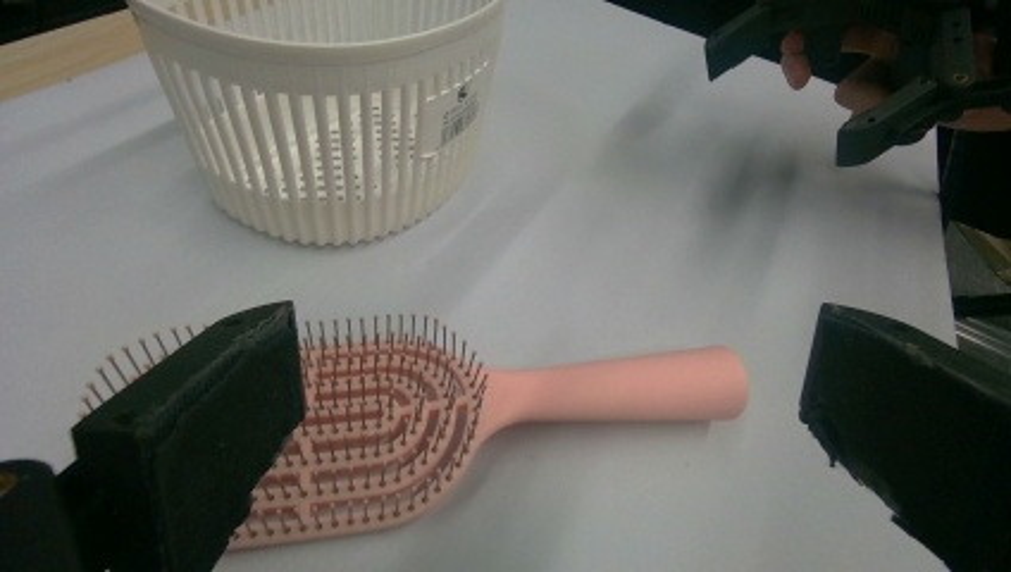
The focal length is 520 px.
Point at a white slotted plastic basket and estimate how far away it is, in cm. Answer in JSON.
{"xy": [327, 89], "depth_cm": 17.9}
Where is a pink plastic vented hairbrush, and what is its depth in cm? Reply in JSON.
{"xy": [408, 406], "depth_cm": 18.6}
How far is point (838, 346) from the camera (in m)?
0.079
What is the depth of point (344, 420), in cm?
18.0
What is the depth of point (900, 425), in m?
0.069
